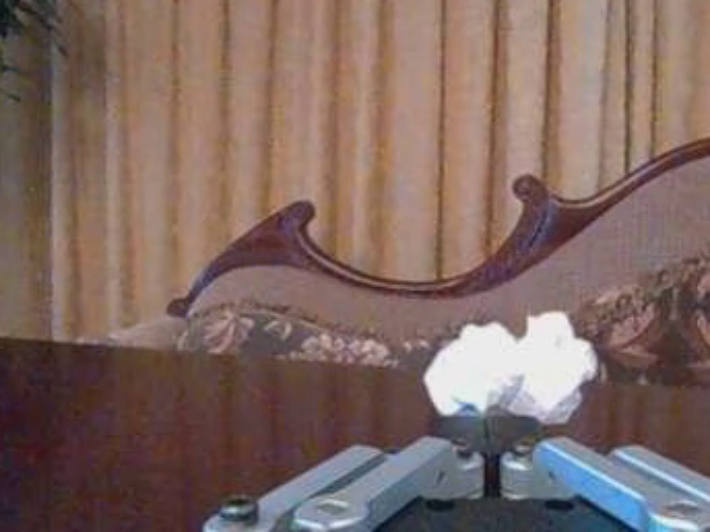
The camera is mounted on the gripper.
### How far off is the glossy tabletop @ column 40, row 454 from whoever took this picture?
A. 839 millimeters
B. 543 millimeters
B.

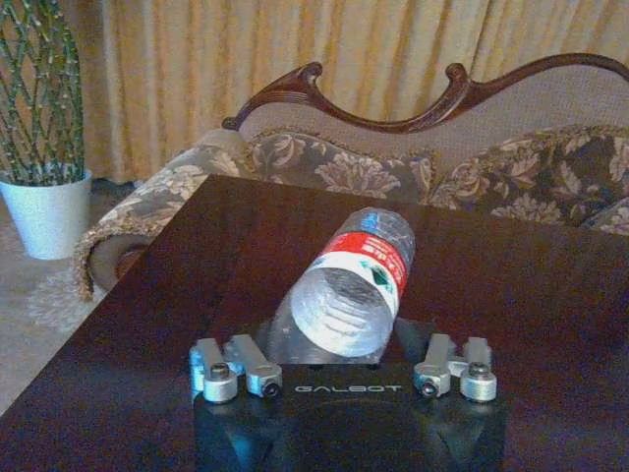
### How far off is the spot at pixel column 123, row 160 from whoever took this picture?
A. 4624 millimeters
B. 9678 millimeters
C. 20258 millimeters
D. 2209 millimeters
D.

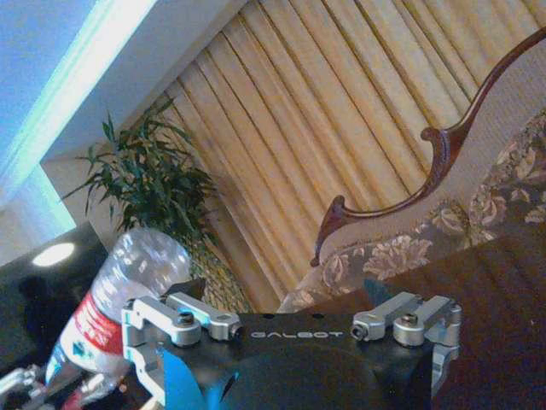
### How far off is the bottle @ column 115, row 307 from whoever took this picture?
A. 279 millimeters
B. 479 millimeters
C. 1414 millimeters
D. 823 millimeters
A.

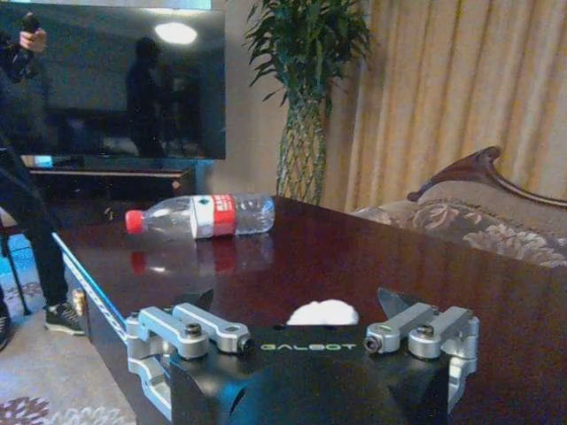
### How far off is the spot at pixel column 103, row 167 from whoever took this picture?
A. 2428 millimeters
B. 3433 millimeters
A.

